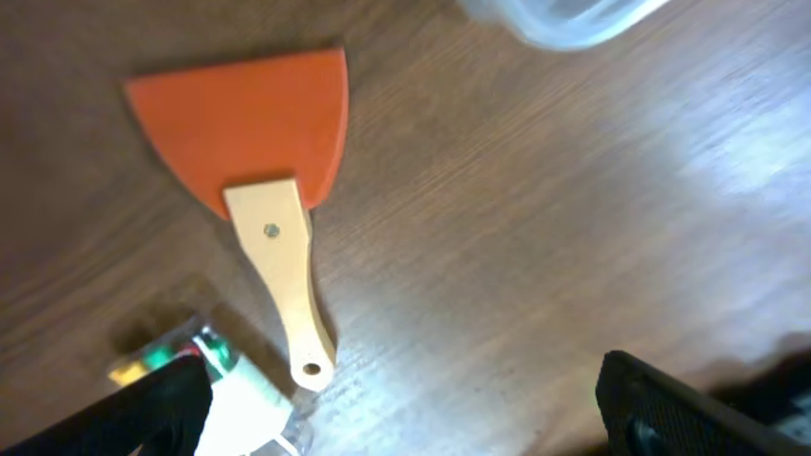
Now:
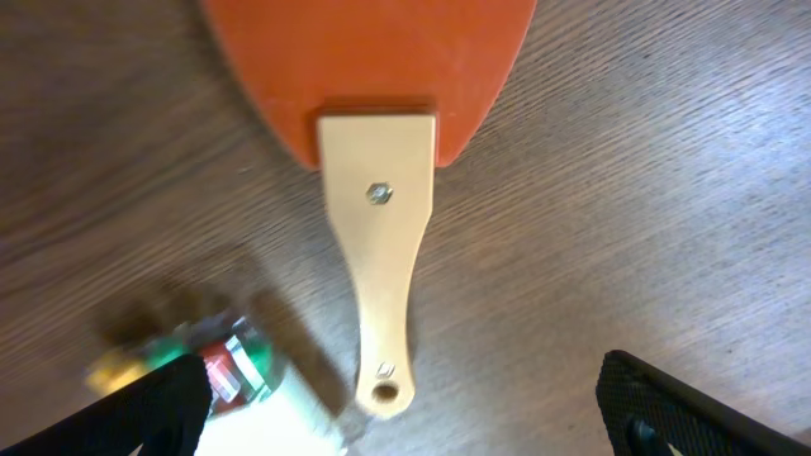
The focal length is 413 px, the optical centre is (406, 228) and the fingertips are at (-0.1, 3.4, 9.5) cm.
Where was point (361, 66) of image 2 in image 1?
[245, 156]
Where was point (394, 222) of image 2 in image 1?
[286, 248]
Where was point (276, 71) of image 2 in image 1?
[195, 166]
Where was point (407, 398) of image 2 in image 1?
[328, 373]
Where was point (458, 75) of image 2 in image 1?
[305, 153]
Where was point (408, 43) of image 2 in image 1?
[271, 140]
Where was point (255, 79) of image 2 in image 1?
[183, 172]
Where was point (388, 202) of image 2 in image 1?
[278, 235]
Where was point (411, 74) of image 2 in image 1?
[276, 157]
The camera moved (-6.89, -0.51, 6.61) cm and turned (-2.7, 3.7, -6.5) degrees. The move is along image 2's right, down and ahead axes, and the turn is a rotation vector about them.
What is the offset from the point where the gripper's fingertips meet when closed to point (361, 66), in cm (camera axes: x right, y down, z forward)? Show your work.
Match in image 1: (245, 156)
Lens distortion: small
Corrected for the turn = (245, 156) rotated by (2.7, -3.7, 6.5) degrees = (222, 113)
Shift in x = 222 - 361 = -139 px
Pixels from centre = 222 - 406 = -184 px
Depth = (focal length * move right - pixels from centre * move ahead) / shift = (413 * (-6.89) - (-184) * 6.61) / (-139) = (-2845.57 - (-1216.24)) / (-139) = -1629.33 / (-139) = 11.7 cm
Right of the camera = (x - centre x) * depth / focal length = (361 - 406) * 11.7 / 413 = -1.3 cm
Down from the camera = (y - centre y) * depth / focal length = (66 - 228) * 11.7 / 413 = -4.6 cm
Offset = (right, down, depth) - fingertips = (-1.3, -4.6, 11.7) - (-0.1, 3.4, 9.5) = (-1.2, -8.0, 2.2) cm
Between the fingers? no
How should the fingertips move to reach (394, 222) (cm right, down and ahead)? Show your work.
Match in image 1: (286, 248)
Lens distortion: small
Corrected for the turn = (286, 248) rotated by (2.7, -3.7, 6.5) degrees = (256, 213)
Shift in x = 256 - 394 = -138 px
Pixels from centre = 256 - 406 = -150 px
Depth = (focal length * move right - pixels from centre * move ahead) / shift = (413 * (-6.89) - (-150) * 6.61) / (-138) = (-2845.57 - (-991.5)) / (-138) = -1854.07 / (-138) = 13.4 cm
Right of the camera = (x - centre x) * depth / focal length = (394 - 406) * 13.4 / 413 = -0.4 cm
Down from the camera = (y - centre y) * depth / focal length = (222 - 228) * 13.4 / 413 = -0.2 cm
Offset = (right, down, depth) - fingertips = (-0.4, -0.2, 13.4) - (-0.1, 3.4, 9.5) = (-0.3, -3.6, 3.9) cm
Between the fingers? no
